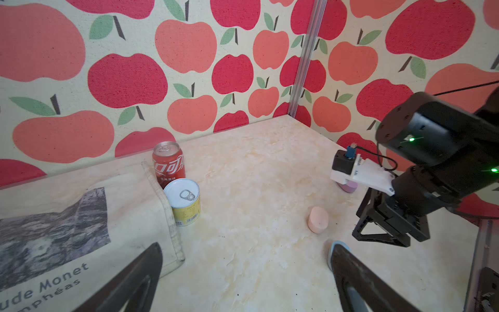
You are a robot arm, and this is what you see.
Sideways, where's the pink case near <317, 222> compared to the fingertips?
16.1 cm to the right
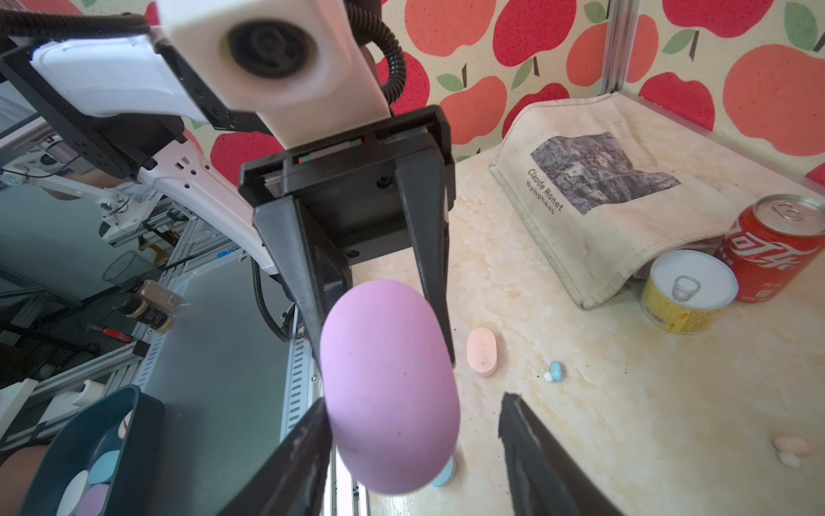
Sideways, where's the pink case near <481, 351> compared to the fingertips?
8.9 cm to the right
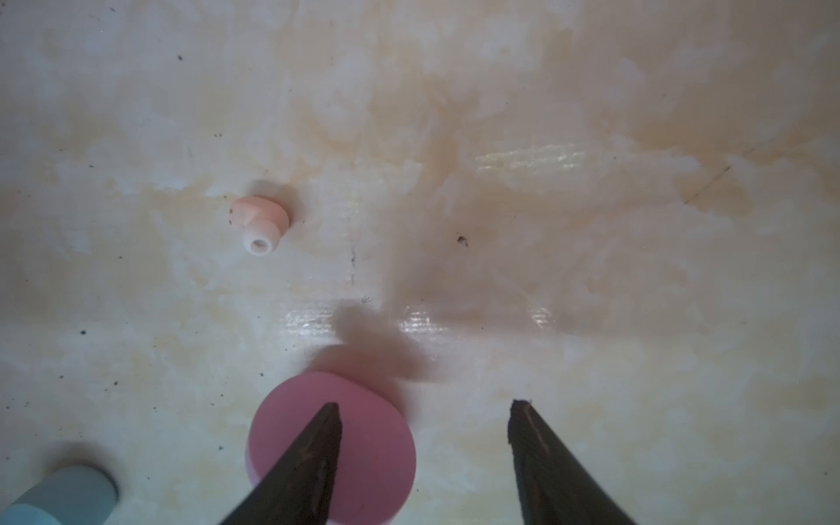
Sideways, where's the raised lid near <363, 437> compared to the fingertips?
2.3 cm to the left
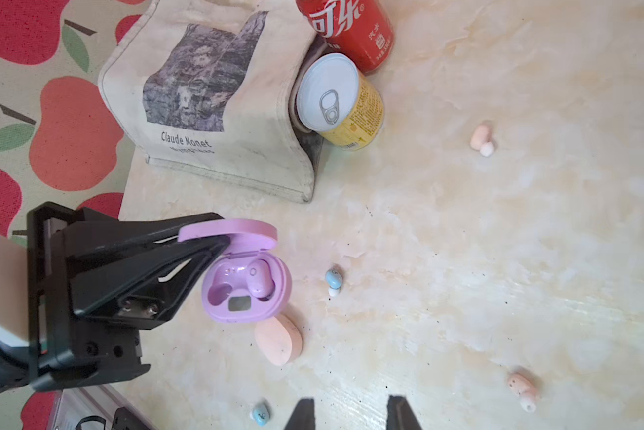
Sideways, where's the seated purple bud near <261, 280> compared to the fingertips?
5.0 cm to the left
